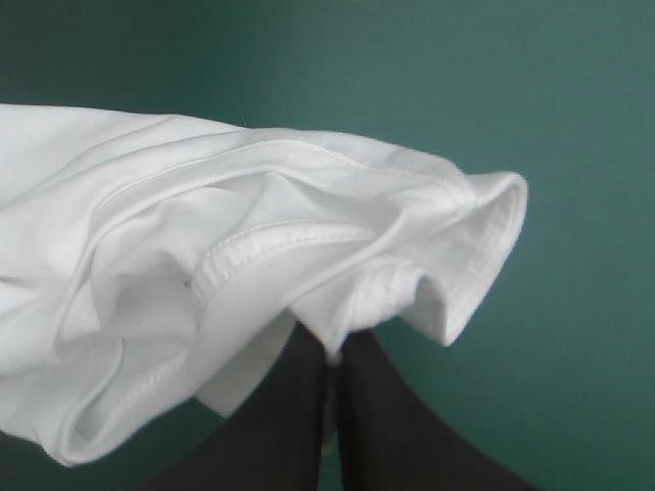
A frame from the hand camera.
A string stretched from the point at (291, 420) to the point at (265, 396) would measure 0.009 m.
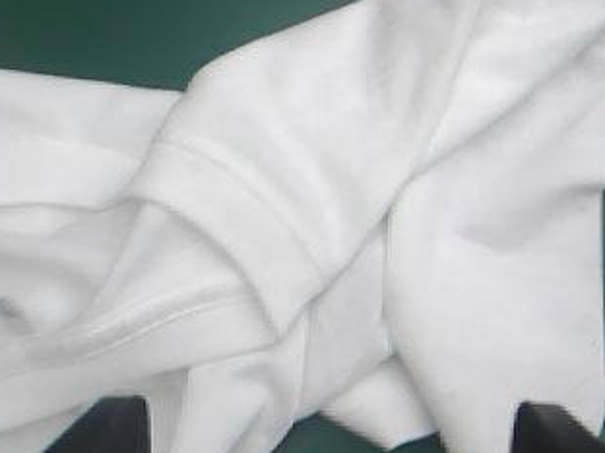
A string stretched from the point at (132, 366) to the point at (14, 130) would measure 0.096 m.
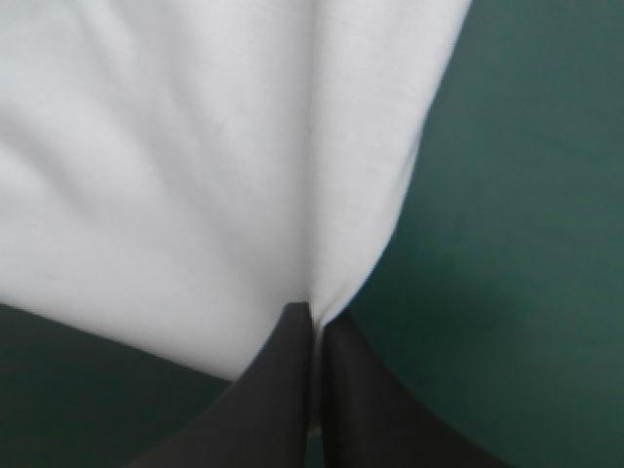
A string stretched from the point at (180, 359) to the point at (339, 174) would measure 0.086 m.
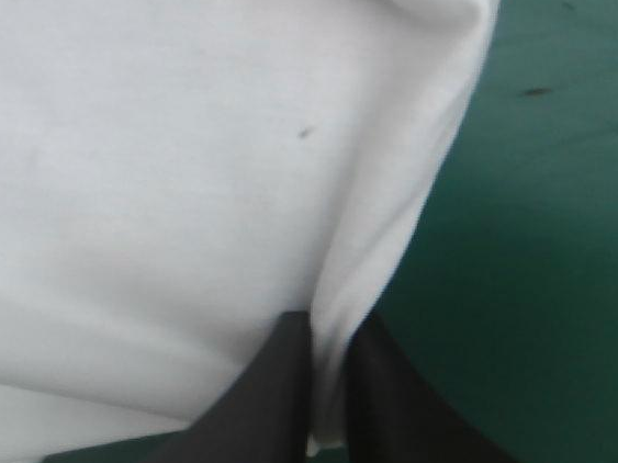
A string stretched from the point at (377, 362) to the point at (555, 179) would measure 0.045 m.
